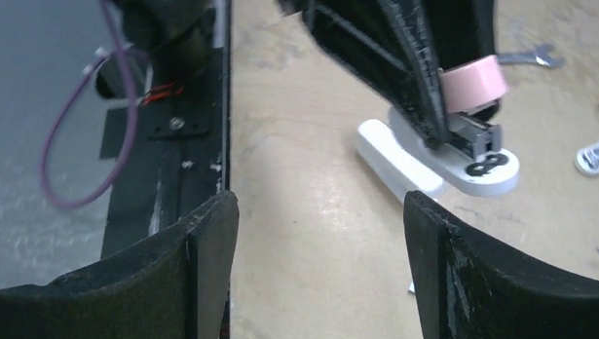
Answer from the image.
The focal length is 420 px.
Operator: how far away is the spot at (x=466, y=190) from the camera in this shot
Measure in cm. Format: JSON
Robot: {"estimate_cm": 17.4}
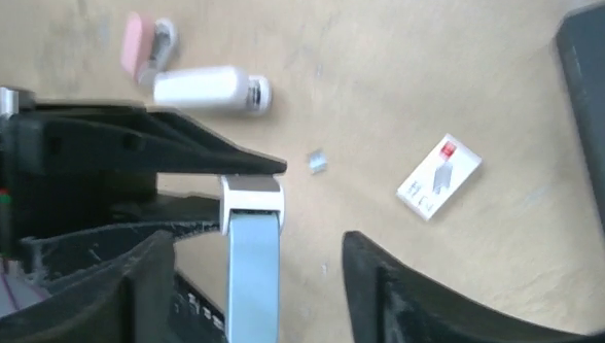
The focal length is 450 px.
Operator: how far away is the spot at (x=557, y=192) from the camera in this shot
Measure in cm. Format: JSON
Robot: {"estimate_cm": 31.7}
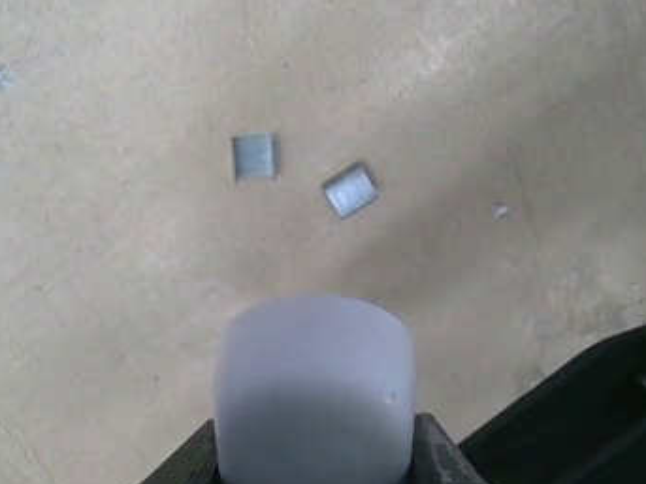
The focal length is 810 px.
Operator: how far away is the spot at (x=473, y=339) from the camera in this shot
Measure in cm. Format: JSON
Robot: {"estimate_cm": 30.4}
